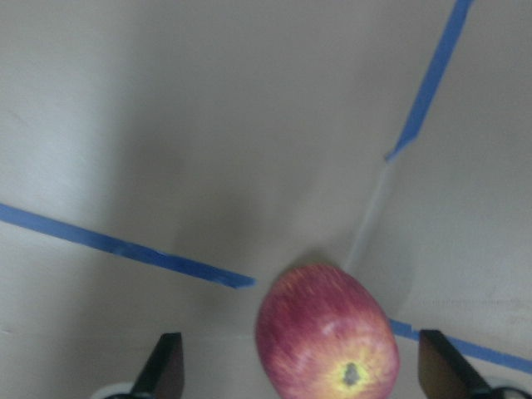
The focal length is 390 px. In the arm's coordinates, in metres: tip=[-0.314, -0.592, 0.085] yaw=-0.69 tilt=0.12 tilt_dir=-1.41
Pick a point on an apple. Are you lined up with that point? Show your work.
Apple: pixel (327, 332)
Where the gripper would land: (279, 274)
Error right in the image ≈ 0.020 m
Error up in the image ≈ -0.015 m
Image right, in the arm's axes = (cos(yaw), sin(yaw)) = (cos(-0.69), sin(-0.69)) = (0.771, -0.637)
Image up, in the arm's axes = (-sin(yaw), cos(yaw)) = (0.637, 0.771)
Move = error right * image right + error up * image up = 0.020 * (0.771, -0.637) + (-0.015) * (0.637, 0.771) = (0.006, -0.024) m
New position = tip + move = (-0.314, -0.592) + (0.006, -0.024) = (-0.308, -0.616) m
Distance to move = sqrt(0.006^2 + (-0.024)^2) = 0.025 m
Lined up (within 0.02 m)? 0.025 >= 0.02, so no
